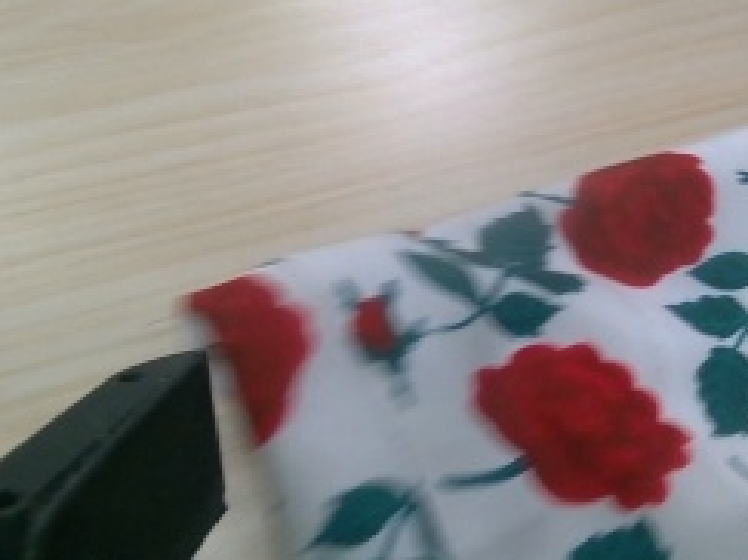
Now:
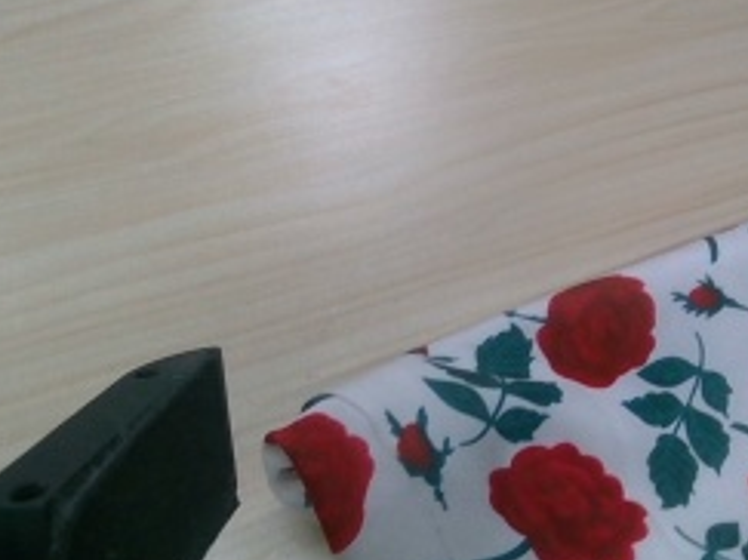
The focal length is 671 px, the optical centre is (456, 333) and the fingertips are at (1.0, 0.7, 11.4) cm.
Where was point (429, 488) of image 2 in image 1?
[390, 378]
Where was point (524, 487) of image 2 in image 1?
[523, 392]
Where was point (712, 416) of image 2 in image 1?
out of view
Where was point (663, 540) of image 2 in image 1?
[712, 473]
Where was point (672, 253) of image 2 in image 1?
[741, 129]
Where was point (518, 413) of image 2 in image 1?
[522, 301]
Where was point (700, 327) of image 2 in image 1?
out of view
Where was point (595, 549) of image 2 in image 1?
[617, 477]
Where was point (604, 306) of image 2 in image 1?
[648, 186]
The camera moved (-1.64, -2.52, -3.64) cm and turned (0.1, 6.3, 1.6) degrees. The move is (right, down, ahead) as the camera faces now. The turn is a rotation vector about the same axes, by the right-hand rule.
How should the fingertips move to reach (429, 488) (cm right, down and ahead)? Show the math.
Same point in image 1: (390, 378)
Lens distortion: small
Without the rotation = (390, 378) rotated by (-0.1, -6.3, -1.6) degrees = (316, 383)
Parallax in x = 316 - 429 = -113 px
Pixels from centre = 316 - 456 = -140 px
Depth = (focal length × move right - pixels from centre × move ahead) / parallax = (671 × (-1.64) - (-140) × (-3.64)) / (-113) = (-1100.44 - 509.6) / (-113) = -1610.04 / (-113) = 14.2 cm
Right of the camera = (x - centre x) × depth / focal length = (429 - 456) × 14.2 / 671 = -0.6 cm
Down from the camera = (y - centre y) × depth / focal length = (488 - 333) × 14.2 / 671 = 3.3 cm
From the fingertips = (right, down, depth) - fingertips = (-0.6, 3.3, 14.2) - (1.0, 0.7, 11.4) = (-1.6, 2.6, 2.8) cm
Between the fingers? no
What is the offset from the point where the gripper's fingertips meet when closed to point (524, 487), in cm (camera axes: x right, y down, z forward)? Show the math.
Same point in image 1: (523, 392)
Lens distortion: small
Without the rotation = (523, 392) rotated by (-0.1, -6.3, -1.6) degrees = (451, 392)
Parallax in y = 392 - 487 = -95 px
Pixels from centre = 392 - 333 = 59 px
Depth = (focal length × move down - pixels from centre × move ahead) / parallax = (671 × (-2.52) - 59 × (-3.64)) / (-95) = (-1690.92 - (-214.76)) / (-95) = -1476.16 / (-95) = 15.5 cm
Right of the camera = (x - centre x) × depth / focal length = (524 - 456) × 15.5 / 671 = 1.6 cm
Down from the camera = (y - centre y) × depth / focal length = (487 - 333) × 15.5 / 671 = 3.6 cm
From the fingertips = (right, down, depth) - fingertips = (1.6, 3.6, 15.5) - (1.0, 0.7, 11.4) = (0.6, 2.9, 4.1) cm
Between the fingers? no
